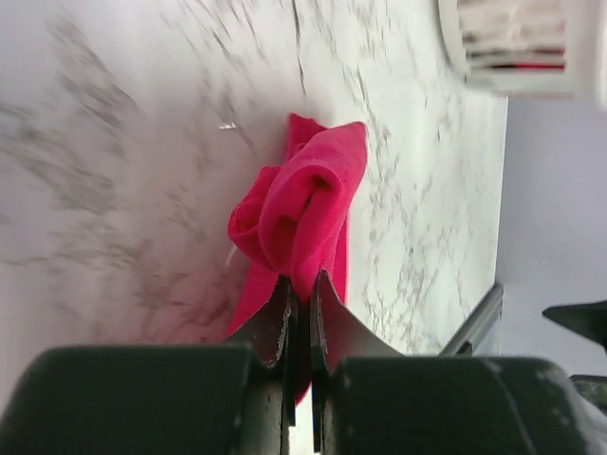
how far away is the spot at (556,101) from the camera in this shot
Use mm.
647
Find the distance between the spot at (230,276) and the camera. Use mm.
265
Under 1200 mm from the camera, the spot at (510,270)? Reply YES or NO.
YES
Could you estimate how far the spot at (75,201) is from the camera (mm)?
184
